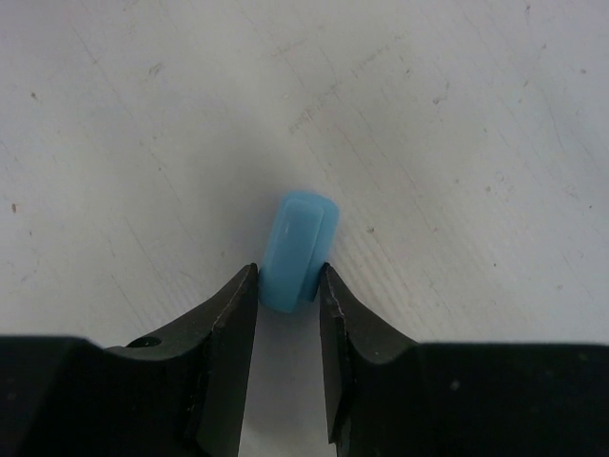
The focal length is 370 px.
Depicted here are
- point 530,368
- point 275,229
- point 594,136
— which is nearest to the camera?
point 530,368

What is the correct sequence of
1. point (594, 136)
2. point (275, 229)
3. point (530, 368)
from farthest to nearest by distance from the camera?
1. point (594, 136)
2. point (275, 229)
3. point (530, 368)

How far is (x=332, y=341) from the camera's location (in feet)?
0.293

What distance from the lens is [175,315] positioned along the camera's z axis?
0.483ft

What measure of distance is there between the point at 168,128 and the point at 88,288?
72 mm

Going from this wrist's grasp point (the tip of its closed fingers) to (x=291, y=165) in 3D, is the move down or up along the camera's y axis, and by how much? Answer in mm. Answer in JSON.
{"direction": "up", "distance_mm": 45}

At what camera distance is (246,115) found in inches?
6.02

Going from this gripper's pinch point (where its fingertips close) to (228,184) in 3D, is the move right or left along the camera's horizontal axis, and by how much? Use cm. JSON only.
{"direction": "left", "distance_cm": 2.4}

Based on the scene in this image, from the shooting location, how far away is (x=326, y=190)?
0.500 feet

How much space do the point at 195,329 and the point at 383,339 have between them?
41 millimetres

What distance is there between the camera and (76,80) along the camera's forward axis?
5.95 inches

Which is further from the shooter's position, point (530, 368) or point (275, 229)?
point (275, 229)

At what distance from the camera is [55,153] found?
14.9cm

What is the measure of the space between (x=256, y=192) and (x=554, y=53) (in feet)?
0.466

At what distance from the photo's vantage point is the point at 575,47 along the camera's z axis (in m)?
0.160

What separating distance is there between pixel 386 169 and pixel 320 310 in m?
0.063

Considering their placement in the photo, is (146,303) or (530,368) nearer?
(530,368)

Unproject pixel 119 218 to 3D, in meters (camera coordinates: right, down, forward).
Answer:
(-0.074, -0.006, 0.149)

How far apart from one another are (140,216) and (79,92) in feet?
0.188

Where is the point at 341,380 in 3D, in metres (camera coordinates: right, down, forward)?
(0.007, 0.028, 0.070)

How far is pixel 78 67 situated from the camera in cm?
15.2

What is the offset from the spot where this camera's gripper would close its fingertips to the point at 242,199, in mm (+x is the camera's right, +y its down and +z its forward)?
(-19, -31, 1)

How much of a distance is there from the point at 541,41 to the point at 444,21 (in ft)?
0.142

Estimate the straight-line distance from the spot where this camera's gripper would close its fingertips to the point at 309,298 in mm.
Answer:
15

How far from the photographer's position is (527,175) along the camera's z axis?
15.6 centimetres

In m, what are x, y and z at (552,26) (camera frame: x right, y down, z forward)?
(0.108, -0.090, 0.160)

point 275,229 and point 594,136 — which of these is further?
point 594,136
